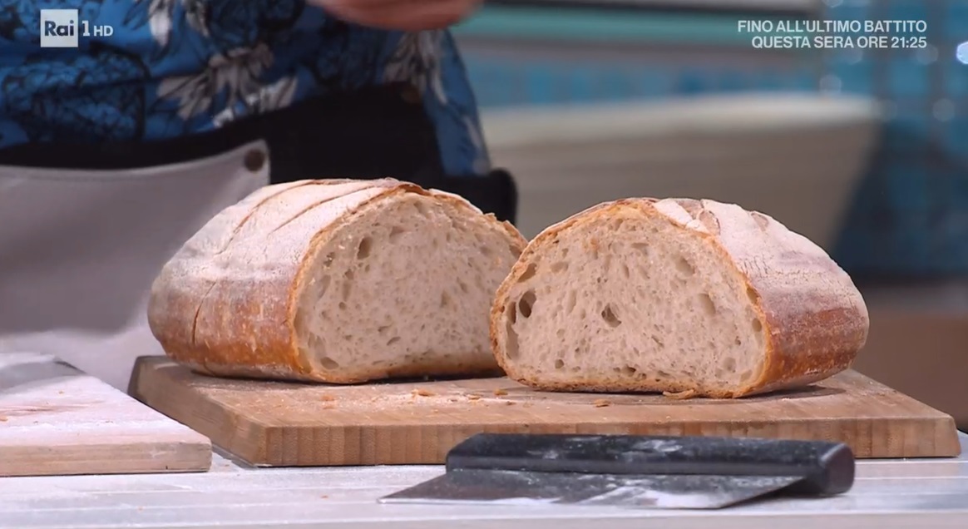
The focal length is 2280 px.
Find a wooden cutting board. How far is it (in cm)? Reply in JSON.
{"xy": [515, 410], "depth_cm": 95.2}
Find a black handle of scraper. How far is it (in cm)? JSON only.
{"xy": [661, 457], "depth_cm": 81.7}
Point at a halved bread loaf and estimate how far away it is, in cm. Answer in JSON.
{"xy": [674, 304], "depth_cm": 102.4}
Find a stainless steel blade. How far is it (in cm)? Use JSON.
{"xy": [591, 490], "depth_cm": 80.7}
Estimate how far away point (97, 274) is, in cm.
122.4
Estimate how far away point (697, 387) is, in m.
1.012
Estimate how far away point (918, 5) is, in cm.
130.8
